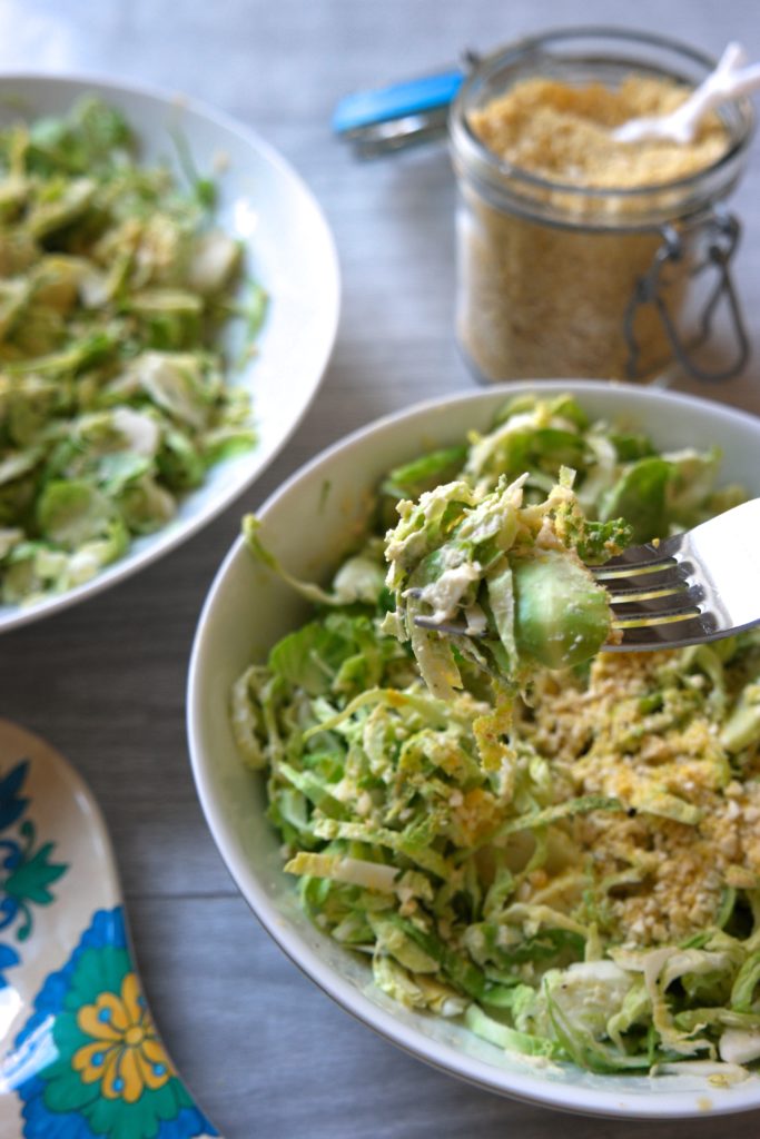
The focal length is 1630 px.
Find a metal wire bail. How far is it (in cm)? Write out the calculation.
Position in the image: (719, 290)
Edge pixels: (680, 364), (714, 206)
Apparent size = √((714 - 680)² + (364 - 206)²) = 162 px
Physical size ≈ 4.4 cm
Depth = focal length × physical size / apparent size = 1630 × 4.4 / 162 = 44.3 cm
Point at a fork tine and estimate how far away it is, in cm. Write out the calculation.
Position in the image: (667, 634)
Edge pixels: (604, 646), (717, 625)
Apparent size = √((717 - 604)² + (646 - 625)²) = 115 px
Physical size ≈ 2.4 cm
Depth = focal length × physical size / apparent size = 1630 × 2.4 / 115 = 34.0 cm
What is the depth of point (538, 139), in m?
0.450
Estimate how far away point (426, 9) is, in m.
0.596
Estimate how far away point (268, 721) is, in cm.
38.1
